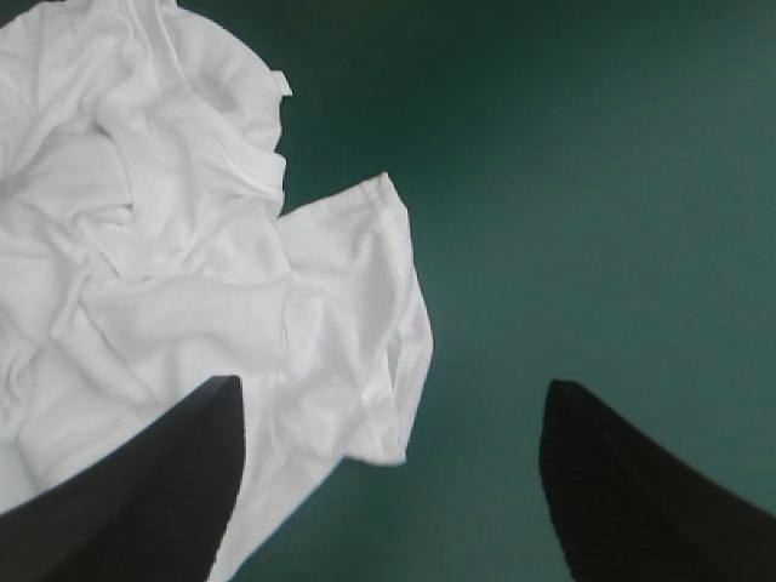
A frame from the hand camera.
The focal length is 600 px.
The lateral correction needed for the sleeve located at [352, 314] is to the left.
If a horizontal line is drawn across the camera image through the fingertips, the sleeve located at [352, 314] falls above it.
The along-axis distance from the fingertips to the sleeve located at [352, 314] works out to 20.2 cm.
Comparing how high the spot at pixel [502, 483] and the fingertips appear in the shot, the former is lower.
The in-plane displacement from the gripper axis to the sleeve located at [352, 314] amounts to 2.2 cm left and 7.3 cm down.
